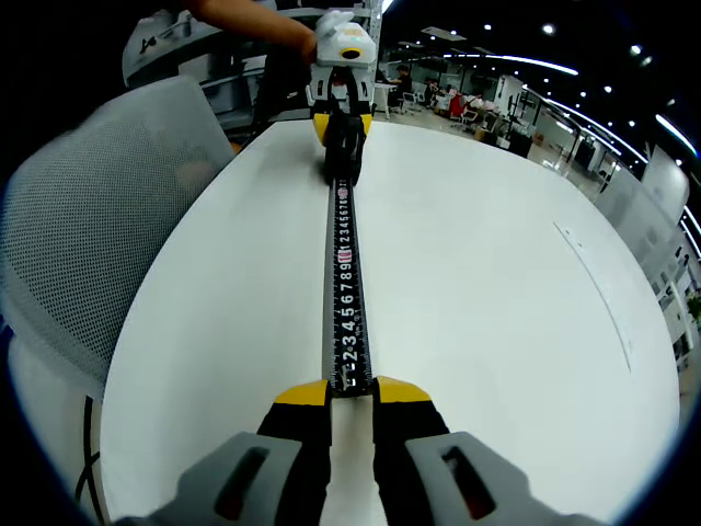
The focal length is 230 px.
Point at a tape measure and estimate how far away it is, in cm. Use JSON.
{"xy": [352, 372], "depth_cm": 12.2}
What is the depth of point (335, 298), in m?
0.155
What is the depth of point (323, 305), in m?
0.164
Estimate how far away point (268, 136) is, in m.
0.428
